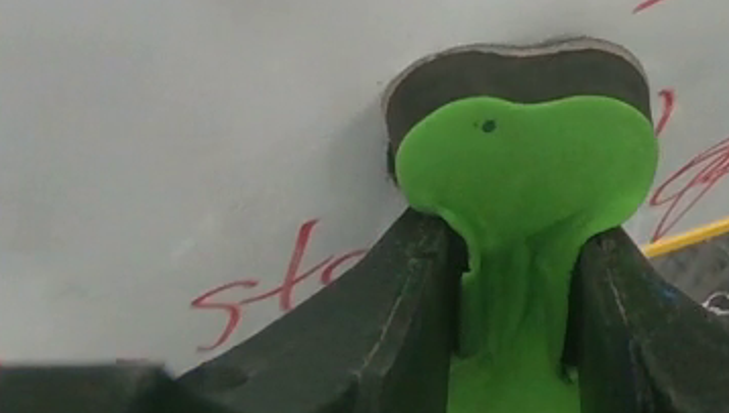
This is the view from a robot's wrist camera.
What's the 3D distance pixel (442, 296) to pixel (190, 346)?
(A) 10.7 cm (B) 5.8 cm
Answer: (B) 5.8 cm
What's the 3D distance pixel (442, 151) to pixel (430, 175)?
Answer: 0.4 cm
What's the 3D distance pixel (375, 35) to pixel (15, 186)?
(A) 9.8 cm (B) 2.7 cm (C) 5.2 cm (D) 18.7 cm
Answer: (C) 5.2 cm
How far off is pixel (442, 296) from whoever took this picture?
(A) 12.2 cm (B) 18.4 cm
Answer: (A) 12.2 cm
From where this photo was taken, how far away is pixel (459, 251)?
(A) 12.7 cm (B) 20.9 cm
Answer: (A) 12.7 cm
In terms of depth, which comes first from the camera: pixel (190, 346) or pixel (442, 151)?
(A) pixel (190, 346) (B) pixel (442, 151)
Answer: (B) pixel (442, 151)
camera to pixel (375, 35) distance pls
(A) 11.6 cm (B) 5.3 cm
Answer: (A) 11.6 cm
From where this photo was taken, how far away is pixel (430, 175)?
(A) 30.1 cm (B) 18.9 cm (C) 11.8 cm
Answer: (C) 11.8 cm
